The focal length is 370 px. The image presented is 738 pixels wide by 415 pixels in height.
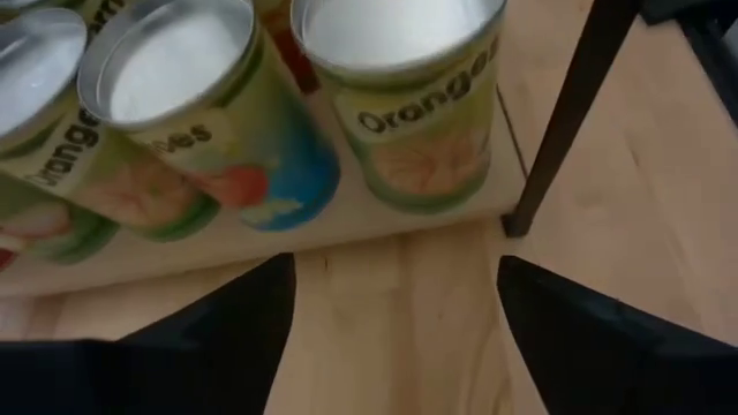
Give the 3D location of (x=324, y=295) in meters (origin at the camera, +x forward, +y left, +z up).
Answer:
(0.231, 0.029, -0.052)

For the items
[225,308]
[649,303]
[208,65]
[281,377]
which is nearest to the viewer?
[225,308]

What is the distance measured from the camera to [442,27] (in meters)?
0.114

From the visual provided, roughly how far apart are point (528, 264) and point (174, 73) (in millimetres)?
133

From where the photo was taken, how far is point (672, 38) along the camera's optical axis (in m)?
0.248

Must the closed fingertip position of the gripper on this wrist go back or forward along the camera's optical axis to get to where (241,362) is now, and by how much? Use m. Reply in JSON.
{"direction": "back", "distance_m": 0.039}

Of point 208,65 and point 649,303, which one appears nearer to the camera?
point 208,65

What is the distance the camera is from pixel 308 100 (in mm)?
238

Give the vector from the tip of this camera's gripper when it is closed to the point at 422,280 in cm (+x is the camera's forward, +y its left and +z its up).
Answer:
(11.2, -2.0, -2.2)

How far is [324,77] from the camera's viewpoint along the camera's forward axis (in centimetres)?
12.3

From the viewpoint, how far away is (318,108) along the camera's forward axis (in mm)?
234

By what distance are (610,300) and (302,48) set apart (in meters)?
0.110

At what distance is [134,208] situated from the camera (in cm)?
17.7

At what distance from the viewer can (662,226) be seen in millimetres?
203

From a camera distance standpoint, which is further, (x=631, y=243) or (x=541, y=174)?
(x=631, y=243)

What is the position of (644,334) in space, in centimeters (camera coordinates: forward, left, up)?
(6.3, -4.6, -2.1)

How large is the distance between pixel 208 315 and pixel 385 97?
8.1cm

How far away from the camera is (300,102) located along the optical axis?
16.0cm

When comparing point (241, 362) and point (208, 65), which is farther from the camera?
point (208, 65)

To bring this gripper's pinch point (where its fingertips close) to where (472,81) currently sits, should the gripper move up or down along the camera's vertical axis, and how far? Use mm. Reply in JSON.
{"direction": "up", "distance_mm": 61}

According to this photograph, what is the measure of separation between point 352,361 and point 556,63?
24.2 cm

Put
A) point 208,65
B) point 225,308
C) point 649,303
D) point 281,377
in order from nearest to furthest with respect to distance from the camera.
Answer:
point 225,308
point 208,65
point 649,303
point 281,377

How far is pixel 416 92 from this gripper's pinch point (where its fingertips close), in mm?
56

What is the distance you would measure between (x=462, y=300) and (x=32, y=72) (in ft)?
0.743

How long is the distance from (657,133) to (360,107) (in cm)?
20.5

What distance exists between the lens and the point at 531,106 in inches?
9.90

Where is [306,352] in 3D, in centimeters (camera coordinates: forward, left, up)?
(21.9, 3.9, -8.3)
